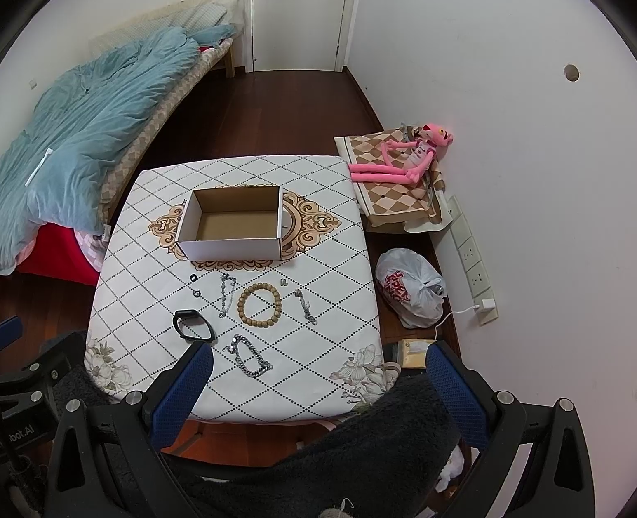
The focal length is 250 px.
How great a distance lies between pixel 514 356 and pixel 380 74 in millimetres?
1610

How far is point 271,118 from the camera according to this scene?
1.454 metres

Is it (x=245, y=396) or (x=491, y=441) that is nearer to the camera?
(x=491, y=441)

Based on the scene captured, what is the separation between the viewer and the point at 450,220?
0.805 m

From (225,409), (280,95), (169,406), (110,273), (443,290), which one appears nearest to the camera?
(169,406)

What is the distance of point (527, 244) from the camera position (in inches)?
18.80

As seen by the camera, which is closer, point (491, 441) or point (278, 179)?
point (491, 441)

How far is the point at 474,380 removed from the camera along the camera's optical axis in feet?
0.237

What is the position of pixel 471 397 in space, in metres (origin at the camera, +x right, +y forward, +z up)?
(0.052, 0.066, -0.047)

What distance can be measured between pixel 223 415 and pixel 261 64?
2.641 metres

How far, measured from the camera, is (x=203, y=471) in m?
0.288

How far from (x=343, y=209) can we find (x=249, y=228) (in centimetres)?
19.8

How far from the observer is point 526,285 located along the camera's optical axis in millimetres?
484

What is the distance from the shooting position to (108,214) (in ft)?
1.842

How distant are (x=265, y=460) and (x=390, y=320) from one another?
25.47 inches

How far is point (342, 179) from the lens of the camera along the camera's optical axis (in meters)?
0.575

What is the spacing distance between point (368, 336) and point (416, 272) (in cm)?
47.8

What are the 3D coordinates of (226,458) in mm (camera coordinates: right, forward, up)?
(-297, 588, -635)

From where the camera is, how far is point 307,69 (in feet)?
6.504

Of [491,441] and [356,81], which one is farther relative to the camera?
[356,81]

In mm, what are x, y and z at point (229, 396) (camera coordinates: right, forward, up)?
(-138, 334, -211)

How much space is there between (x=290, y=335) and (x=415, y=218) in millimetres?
643

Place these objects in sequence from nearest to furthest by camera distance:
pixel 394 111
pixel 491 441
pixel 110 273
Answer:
pixel 491 441, pixel 110 273, pixel 394 111
